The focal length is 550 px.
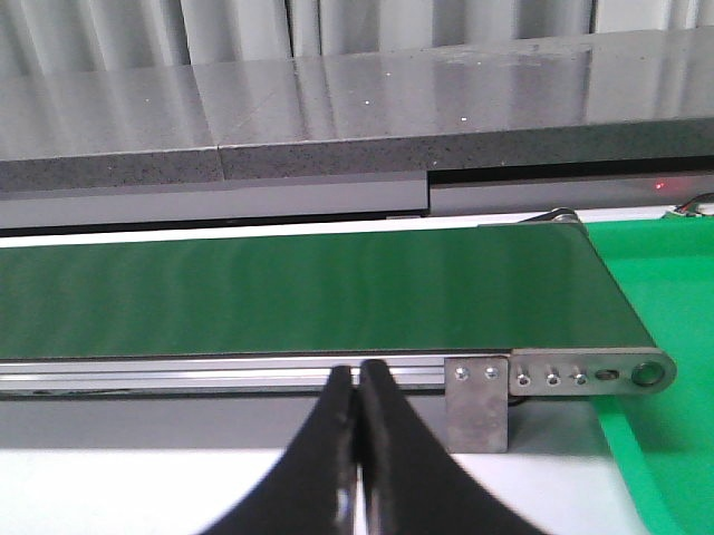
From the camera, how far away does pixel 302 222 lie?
2.071ft

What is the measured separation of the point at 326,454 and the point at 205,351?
0.243 meters

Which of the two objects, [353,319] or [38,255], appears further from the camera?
[38,255]

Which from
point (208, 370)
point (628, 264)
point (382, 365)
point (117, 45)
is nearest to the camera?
point (382, 365)

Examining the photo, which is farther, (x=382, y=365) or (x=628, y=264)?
(x=628, y=264)

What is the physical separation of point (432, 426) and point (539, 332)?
0.087m

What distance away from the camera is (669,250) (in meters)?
0.480

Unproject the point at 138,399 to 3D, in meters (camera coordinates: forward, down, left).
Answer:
(0.384, 0.101, 0.149)

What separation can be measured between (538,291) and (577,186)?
297 millimetres

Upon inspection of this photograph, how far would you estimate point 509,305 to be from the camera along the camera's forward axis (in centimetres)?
32.2

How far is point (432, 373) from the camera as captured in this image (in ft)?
0.972

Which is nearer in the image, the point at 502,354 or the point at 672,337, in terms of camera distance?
the point at 502,354

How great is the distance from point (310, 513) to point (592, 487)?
0.911ft

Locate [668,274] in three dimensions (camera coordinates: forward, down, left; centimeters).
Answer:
(46.0, 1.7, -26.2)

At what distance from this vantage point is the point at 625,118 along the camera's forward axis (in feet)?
1.784

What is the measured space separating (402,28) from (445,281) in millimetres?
931

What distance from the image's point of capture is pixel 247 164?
1.937ft

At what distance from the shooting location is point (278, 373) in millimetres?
304

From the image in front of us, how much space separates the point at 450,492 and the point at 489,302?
26.7cm

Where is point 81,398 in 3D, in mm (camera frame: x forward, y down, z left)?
(386, 100, 189)

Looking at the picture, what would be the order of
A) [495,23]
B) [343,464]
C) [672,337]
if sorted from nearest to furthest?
[343,464]
[672,337]
[495,23]

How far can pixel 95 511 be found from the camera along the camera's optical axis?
1.001 feet

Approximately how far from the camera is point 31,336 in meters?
0.337
